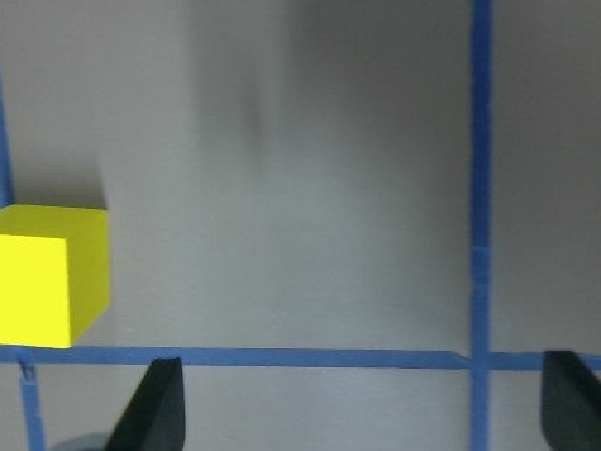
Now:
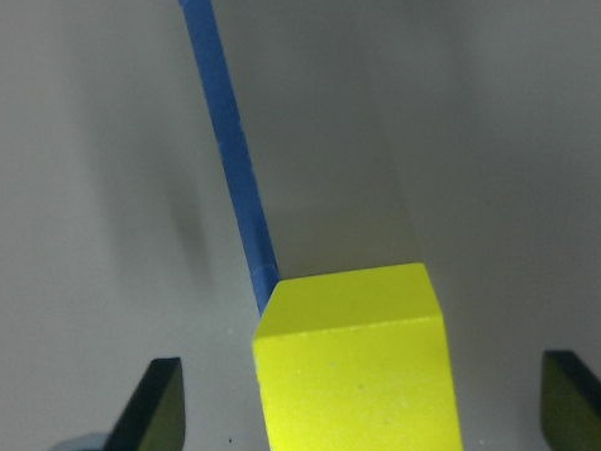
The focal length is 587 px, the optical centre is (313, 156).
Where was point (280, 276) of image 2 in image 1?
[13, 202]
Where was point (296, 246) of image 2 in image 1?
[27, 184]
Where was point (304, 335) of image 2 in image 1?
out of view
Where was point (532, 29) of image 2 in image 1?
[192, 77]
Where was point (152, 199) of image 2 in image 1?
out of view
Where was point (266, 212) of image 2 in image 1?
[10, 158]
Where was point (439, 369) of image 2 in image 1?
[57, 269]
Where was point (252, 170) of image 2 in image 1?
[4, 129]
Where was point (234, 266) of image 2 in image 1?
out of view
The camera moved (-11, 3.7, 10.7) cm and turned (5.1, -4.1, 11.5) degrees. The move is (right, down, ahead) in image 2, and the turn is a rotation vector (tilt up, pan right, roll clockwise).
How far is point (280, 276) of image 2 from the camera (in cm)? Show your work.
Match in image 1: (13, 202)
Lens distortion: small
Without the rotation = (13, 202) rotated by (-5.1, 4.1, -11.5) degrees = (80, 306)
Disparity in x = 80 − 280 = -200 px
Pixels from centre = 80 − 313 = -233 px
Depth = (focal length × move right − pixels from centre × move ahead) ÷ disparity = (587 × (-11) − (-233) × 10.7) ÷ (-200) = (-6457 − (-2493.1)) ÷ (-200) = -3963.9 ÷ (-200) = 19.8 cm
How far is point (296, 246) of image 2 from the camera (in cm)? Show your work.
Match in image 1: (27, 184)
Lens distortion: small
Without the rotation = (27, 184) rotated by (-5.1, 4.1, -11.5) degrees = (90, 286)
Disparity in x = 90 − 296 = -206 px
Pixels from centre = 90 − 313 = -223 px
Depth = (focal length × move right − pixels from centre × move ahead) ÷ disparity = (587 × (-11) − (-223) × 10.7) ÷ (-206) = (-6457 − (-2386.1)) ÷ (-206) = -4070.9 ÷ (-206) = 19.8 cm
